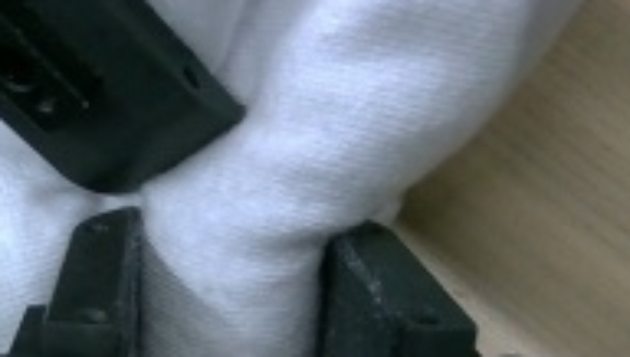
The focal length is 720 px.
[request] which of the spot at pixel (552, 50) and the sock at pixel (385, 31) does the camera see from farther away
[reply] The spot at pixel (552, 50).
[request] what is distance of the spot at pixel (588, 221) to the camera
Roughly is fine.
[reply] Approximately 0.12m.
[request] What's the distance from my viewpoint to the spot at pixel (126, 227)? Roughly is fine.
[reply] Approximately 0.08m.
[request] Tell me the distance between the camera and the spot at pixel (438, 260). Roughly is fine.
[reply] Approximately 0.12m.
